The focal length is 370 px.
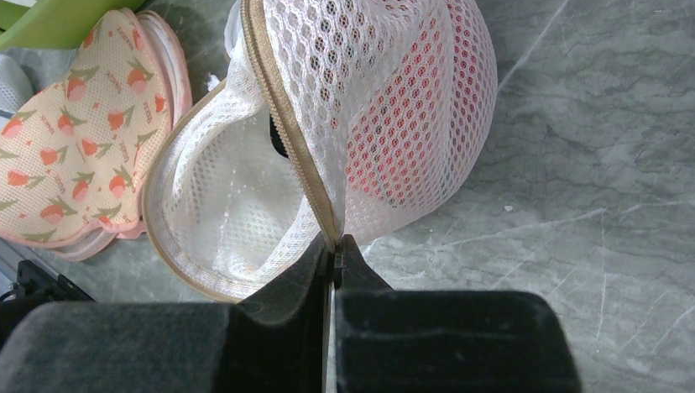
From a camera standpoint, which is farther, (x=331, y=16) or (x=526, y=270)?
(x=526, y=270)

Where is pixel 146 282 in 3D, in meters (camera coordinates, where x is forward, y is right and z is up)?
(0.376, -0.208, -0.089)

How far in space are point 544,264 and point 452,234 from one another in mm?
53

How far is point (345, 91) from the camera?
0.350ft

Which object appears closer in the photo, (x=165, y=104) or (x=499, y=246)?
(x=499, y=246)

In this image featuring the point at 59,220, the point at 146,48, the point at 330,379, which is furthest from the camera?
the point at 59,220

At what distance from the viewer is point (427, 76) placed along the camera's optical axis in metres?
0.138

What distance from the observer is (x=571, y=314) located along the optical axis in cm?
19.7

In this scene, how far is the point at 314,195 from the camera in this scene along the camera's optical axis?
0.360ft

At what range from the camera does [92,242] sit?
1.260 feet

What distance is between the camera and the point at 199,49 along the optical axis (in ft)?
1.052

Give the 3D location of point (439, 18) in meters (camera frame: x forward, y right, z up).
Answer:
(0.136, 0.035, 0.067)

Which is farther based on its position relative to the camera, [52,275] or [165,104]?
[52,275]

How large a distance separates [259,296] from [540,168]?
17.6 centimetres

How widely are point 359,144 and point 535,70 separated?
0.411 feet

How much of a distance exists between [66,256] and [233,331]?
479 millimetres

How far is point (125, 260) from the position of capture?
39.2 centimetres

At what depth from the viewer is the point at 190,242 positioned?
0.211m

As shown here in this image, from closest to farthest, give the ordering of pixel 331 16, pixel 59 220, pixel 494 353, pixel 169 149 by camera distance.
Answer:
pixel 494 353 → pixel 331 16 → pixel 169 149 → pixel 59 220

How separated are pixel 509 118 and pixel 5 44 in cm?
43.0

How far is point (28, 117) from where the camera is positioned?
0.392m

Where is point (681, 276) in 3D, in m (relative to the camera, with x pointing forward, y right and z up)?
(0.174, 0.163, -0.039)

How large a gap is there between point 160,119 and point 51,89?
0.579 feet
